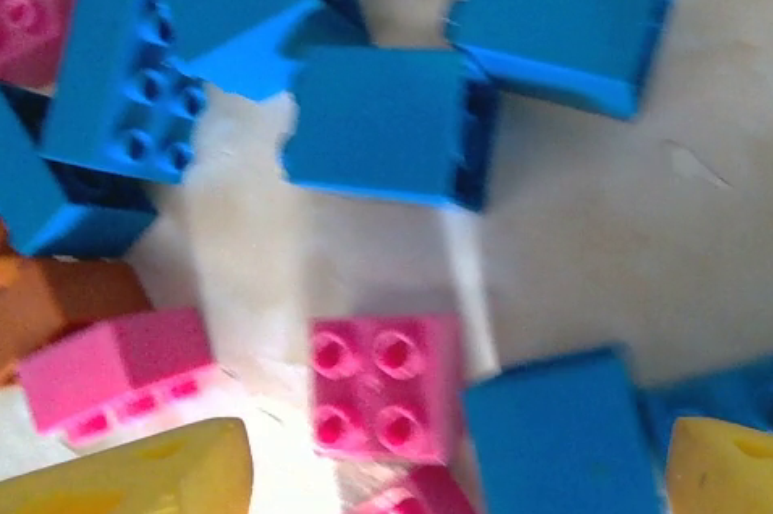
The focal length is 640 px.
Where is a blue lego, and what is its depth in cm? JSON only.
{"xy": [558, 437], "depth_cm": 11.8}
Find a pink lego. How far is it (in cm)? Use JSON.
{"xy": [388, 374], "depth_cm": 13.7}
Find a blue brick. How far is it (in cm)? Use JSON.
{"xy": [59, 207], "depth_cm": 16.0}
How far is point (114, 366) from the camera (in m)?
0.149
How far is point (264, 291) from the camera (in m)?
0.175
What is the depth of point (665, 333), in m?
0.144
